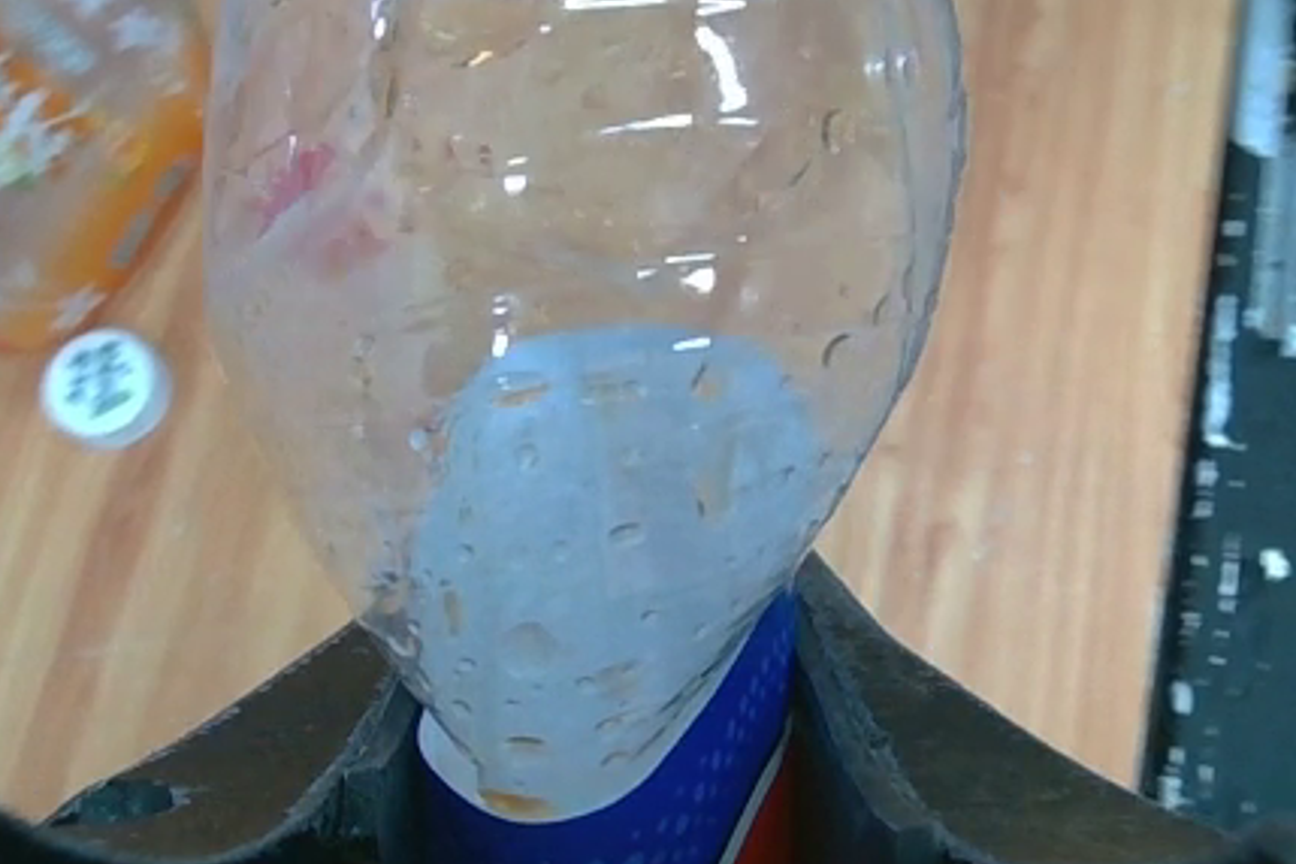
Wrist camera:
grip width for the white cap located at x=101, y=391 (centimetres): 3.2
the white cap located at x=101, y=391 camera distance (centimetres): 33.9
